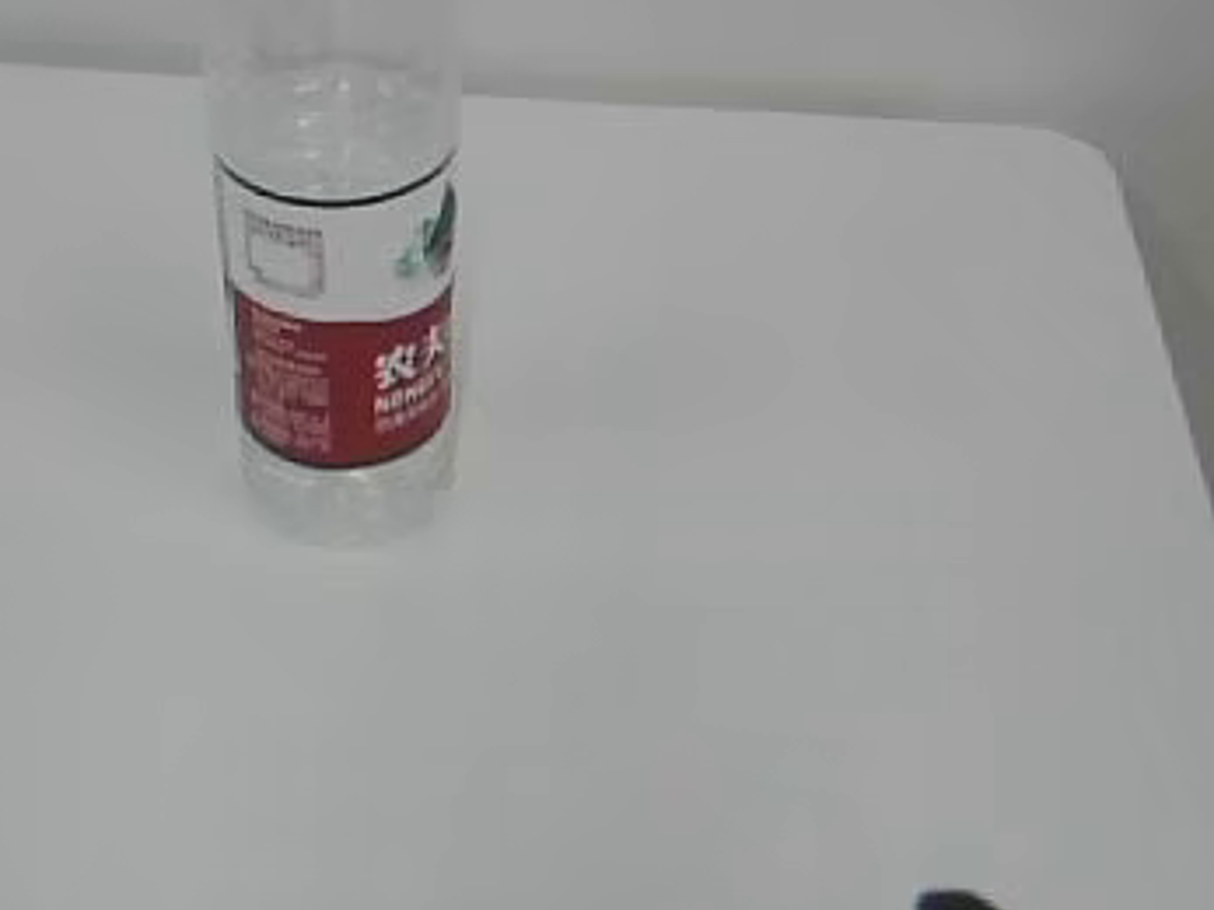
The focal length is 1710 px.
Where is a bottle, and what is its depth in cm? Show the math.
Pixel: (330, 61)
Endpoints: (218, 180), (453, 180)
Apparent size = 453 - 218 = 235 px
True size ~ 5.7 cm
Depth = focal length * true size / apparent size = 1710 * 5.7 / 235 = 41.5 cm
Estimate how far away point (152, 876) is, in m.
0.427
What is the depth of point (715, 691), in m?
0.467
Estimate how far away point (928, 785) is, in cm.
44.8
